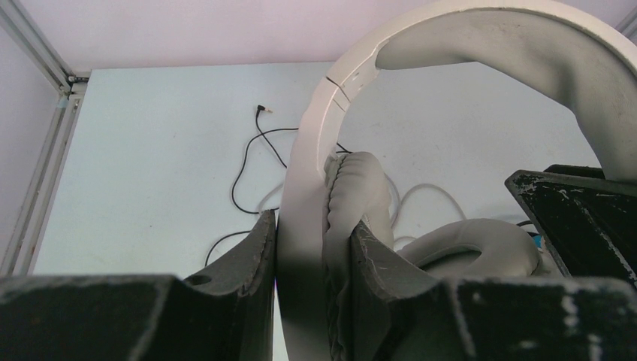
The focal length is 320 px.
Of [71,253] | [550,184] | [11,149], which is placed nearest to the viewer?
[550,184]

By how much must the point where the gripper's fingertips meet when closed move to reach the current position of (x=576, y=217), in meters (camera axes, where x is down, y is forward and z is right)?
(0.000, 0.003, 0.124)

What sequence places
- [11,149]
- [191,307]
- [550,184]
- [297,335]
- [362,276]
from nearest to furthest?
[191,307] → [362,276] → [297,335] → [550,184] → [11,149]

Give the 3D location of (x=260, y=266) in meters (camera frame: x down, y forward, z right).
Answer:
(0.023, 0.087, -0.016)

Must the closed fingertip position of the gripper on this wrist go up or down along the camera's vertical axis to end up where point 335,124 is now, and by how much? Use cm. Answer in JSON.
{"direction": "up", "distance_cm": 4.2}

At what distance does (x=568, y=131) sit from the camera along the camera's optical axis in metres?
0.640

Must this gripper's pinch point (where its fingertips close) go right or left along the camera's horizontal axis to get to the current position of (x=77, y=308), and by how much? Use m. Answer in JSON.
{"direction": "left", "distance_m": 0.022}

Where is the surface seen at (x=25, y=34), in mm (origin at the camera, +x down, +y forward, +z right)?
(-240, 526, -485)

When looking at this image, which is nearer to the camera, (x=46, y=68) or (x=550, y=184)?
(x=550, y=184)

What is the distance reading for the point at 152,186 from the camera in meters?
0.500

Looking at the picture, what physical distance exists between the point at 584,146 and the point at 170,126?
781mm

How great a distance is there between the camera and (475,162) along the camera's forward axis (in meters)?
0.580

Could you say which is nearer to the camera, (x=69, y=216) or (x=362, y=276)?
(x=362, y=276)

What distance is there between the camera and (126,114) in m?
0.564

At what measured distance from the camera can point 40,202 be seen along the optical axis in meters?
0.482

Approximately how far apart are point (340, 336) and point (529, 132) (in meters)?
0.670

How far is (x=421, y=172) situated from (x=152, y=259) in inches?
17.37

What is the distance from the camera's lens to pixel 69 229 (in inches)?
17.87

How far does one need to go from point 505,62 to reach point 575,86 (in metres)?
0.031

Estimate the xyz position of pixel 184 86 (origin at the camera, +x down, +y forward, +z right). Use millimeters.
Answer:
(-180, 608, -258)

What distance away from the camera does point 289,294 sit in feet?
0.389

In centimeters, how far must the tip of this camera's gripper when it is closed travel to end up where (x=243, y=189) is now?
38.2

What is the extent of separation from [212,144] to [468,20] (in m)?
0.482

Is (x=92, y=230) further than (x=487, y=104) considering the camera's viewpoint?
No

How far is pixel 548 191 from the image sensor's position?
16.1cm

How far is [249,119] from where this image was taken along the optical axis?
22.94 inches

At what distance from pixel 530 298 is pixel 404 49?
0.125 meters
